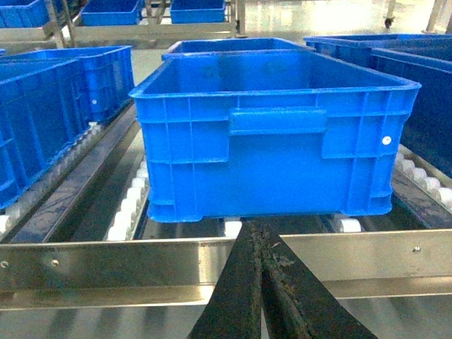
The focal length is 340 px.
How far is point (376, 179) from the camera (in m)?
0.404
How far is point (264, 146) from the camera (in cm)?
37.6
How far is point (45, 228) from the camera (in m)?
0.403
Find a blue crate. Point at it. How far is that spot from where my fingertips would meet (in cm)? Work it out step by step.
Where the fingertips would meet: pixel (245, 254), depth: about 10.1 cm
Blue crate: pixel (262, 133), depth: about 35.7 cm
Ahead = object depth - fingertip depth = 35.7 - 10.1 = 25.6 cm
Right of the fingertips: about 4.0 cm
Down from the fingertips: about -7.0 cm
Straight-line distance = sqrt(ahead^2 + right^2 + down^2) = sqrt(25.6^2 + 4.0^2 + (-7.0)^2) = 26.8 cm
